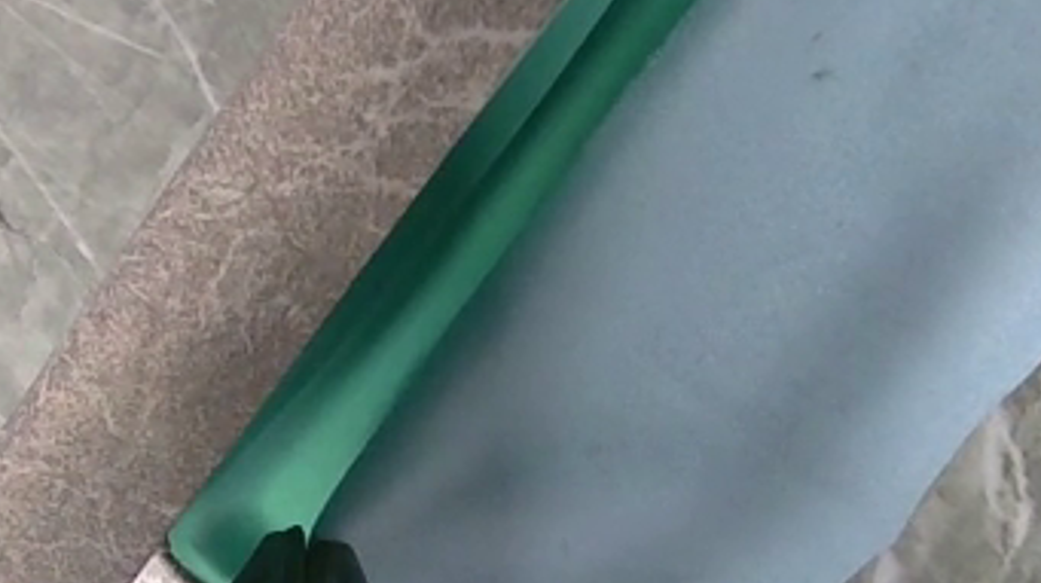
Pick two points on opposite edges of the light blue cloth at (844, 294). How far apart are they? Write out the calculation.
Physical size ≈ 6.4 cm
Edge pixels: (623, 104), (984, 415)
Size in pixels = √((984 - 623)² + (415 - 104)²) = 476 px
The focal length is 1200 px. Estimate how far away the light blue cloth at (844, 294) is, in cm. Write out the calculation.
Depth = focal length · physical size / size in pixels = 1200 · 6.4 / 476 = 16.1 cm
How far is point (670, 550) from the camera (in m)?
0.165
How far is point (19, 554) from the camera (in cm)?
10.3
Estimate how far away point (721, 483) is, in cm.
16.3
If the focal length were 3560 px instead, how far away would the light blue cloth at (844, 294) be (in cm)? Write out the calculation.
Depth = focal length · physical size / size in pixels = 3560 · 6.4 / 476 = 47.9 cm
